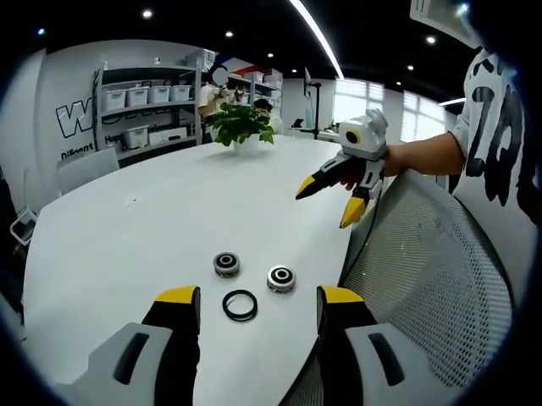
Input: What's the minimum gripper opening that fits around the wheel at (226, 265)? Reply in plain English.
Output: Something like 0.040m.
